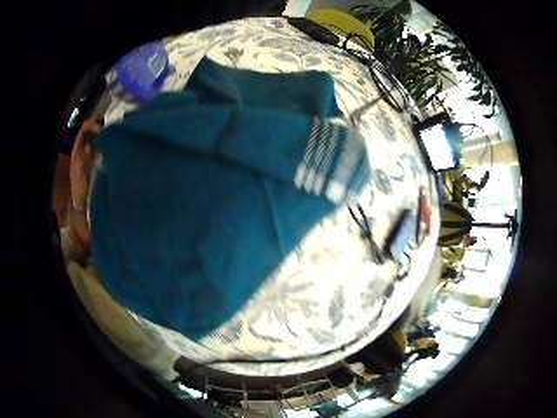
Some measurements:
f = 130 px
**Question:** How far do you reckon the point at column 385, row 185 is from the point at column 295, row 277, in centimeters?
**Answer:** The point at column 295, row 277 lies at a distance from the point at column 385, row 185 of about 18.9 cm.

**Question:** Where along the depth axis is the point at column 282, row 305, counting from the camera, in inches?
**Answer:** The range from the camera to the point at column 282, row 305 is 5.2 in.

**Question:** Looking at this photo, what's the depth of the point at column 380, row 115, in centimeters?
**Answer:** The range from the camera to the point at column 380, row 115 is 17.5 cm.

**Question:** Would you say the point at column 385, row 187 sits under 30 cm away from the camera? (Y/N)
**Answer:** Y

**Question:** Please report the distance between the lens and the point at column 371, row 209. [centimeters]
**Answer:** Seen from the camera, the point at column 371, row 209 lies at a depth of 16.3 cm.

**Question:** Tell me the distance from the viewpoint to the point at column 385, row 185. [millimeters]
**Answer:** The point at column 385, row 185 has a depth from the camera of 172 mm.

